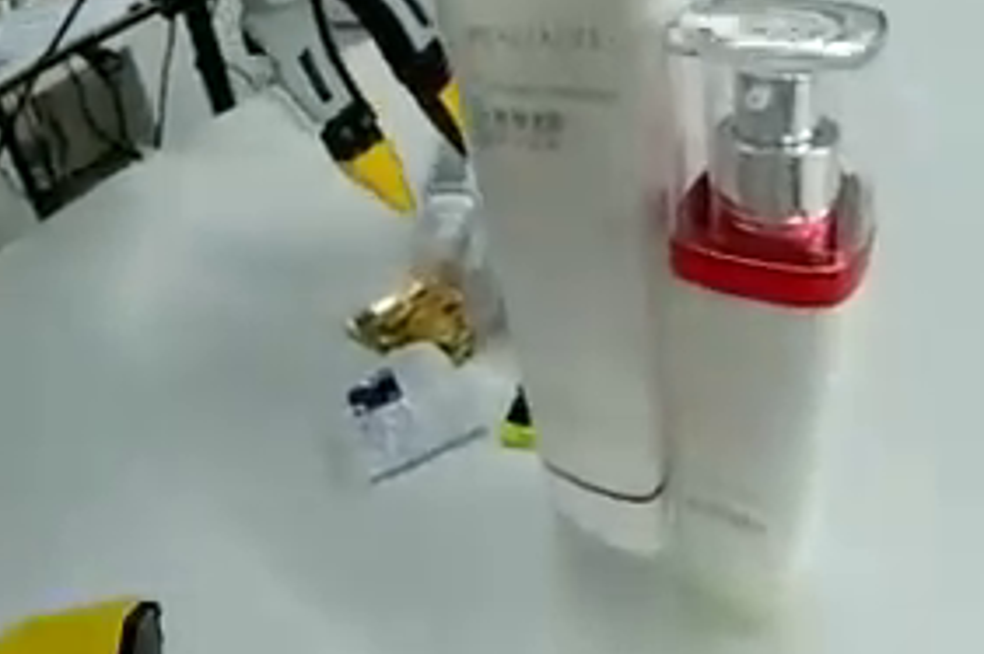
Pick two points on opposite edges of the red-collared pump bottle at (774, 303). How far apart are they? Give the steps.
Real span ≈ 3.7 cm
Edges: (668, 301), (853, 306)
Span in pixels = √((853 - 668)² + (306 - 301)²) = 185 px
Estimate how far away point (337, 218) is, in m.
0.434
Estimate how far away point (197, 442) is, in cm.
28.6
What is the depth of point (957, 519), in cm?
21.6
